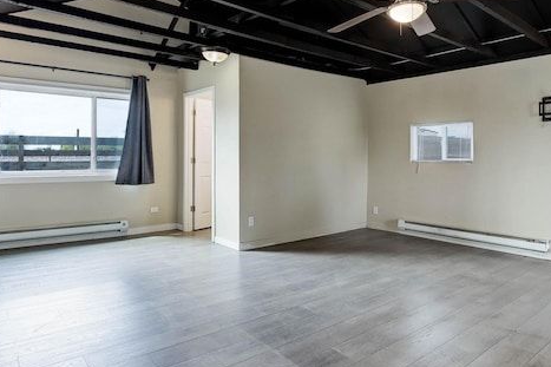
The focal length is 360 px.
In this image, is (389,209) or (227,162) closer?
(227,162)

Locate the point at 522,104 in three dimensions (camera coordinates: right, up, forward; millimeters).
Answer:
(3228, 1046, 4904)

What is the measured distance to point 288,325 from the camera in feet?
9.23

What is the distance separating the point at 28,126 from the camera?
4841 millimetres

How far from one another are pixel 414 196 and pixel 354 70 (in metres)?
2.33

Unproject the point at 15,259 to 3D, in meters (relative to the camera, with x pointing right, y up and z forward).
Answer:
(-3.18, -0.92, 4.30)

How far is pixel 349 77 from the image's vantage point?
20.7 ft

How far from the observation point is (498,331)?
2794mm

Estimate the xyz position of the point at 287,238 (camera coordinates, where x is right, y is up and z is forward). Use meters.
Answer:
(0.17, -0.83, 5.50)

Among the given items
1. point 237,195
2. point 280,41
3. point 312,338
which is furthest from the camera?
point 237,195

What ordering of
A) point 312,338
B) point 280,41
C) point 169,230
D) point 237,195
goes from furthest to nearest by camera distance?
point 169,230 > point 237,195 > point 280,41 > point 312,338

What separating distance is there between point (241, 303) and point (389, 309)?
125 cm

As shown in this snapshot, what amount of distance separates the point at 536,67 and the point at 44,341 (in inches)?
237

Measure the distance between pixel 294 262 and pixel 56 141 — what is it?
12.5 ft

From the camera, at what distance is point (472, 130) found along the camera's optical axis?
17.7ft

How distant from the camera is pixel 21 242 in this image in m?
4.78

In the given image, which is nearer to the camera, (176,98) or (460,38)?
(460,38)

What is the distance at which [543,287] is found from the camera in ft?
12.3

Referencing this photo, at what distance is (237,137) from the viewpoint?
4.90 metres

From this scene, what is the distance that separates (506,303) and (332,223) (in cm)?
304

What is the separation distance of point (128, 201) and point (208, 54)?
8.98 ft

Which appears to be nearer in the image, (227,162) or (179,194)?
(227,162)

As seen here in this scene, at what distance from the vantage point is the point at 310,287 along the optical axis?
3.62 meters
